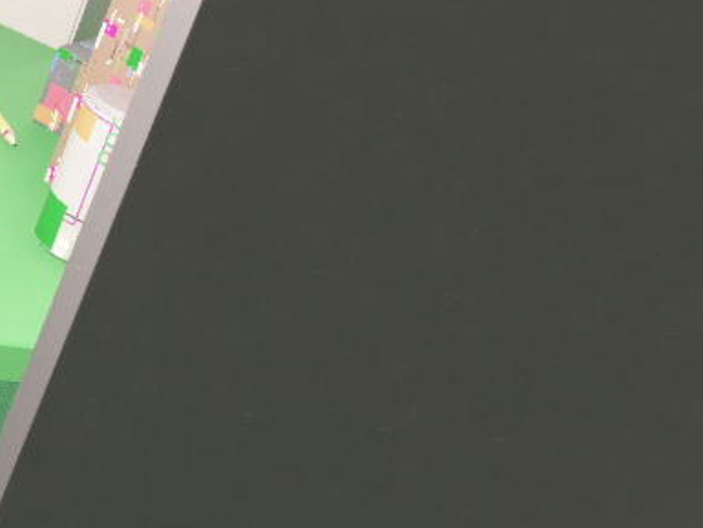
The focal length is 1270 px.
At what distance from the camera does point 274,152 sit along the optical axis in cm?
42.6

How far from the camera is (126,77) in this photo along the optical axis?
0.960 m

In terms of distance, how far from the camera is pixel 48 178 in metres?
1.016

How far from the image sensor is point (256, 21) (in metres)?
0.396

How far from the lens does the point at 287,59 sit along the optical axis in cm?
40.9

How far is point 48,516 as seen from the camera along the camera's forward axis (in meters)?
0.466

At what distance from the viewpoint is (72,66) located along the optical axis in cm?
110.0

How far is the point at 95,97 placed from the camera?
0.872 meters

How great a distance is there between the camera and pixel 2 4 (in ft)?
4.336
